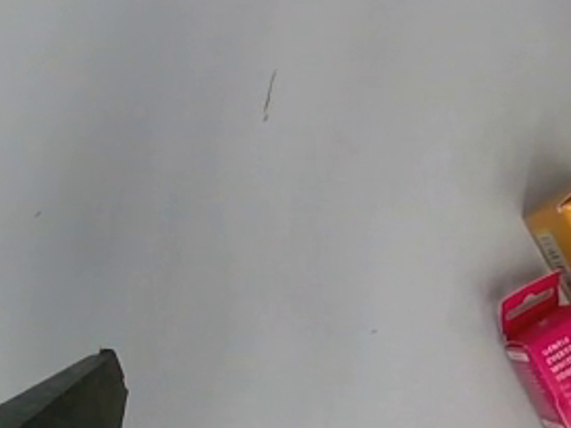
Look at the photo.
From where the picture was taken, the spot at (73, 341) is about 15 in away.
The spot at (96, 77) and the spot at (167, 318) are 5 in apart.
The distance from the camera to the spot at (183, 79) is 16 in.
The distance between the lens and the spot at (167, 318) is 15 in.
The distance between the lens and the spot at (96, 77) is 15 in.
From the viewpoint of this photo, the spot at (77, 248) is 15 in away.
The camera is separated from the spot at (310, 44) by 16 in.
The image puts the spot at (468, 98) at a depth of 16 in.
